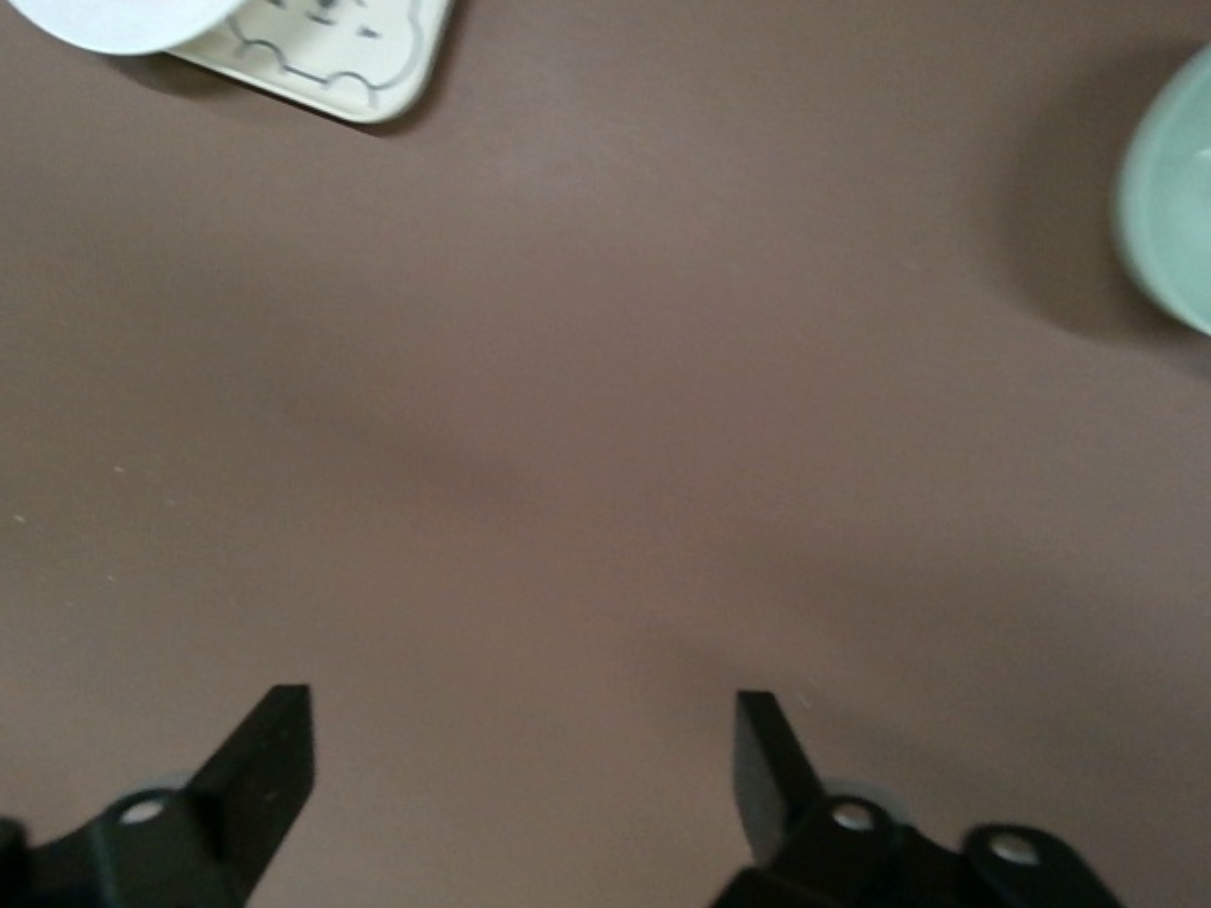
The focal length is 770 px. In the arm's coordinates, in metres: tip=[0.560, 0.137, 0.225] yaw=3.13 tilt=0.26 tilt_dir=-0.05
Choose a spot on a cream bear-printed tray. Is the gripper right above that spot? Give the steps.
Cream bear-printed tray: pixel (339, 32)
Spot straight below the gripper: (674, 504)
Gap right in the image ≈ -0.172 m
Gap up in the image ≈ 0.243 m
Image right, in the arm's axes = (cos(yaw), sin(yaw)) = (cos(3.13), sin(3.13)) = (-1.000, 0.012)
Image up, in the arm's axes = (-sin(yaw), cos(yaw)) = (-0.012, -1.000)
Move = gap right * image right + gap up * image up = -0.172 * (-1.000, 0.012) + 0.243 * (-0.012, -1.000) = (0.169, -0.245) m
Goal = tip + move = (0.560, 0.137) + (0.169, -0.245) = (0.729, -0.108) m
Length of the move = sqrt(0.169^2 + (-0.245)^2) = 0.298 m
Lined up (within 0.02 m)? 0.298 >= 0.02, so no
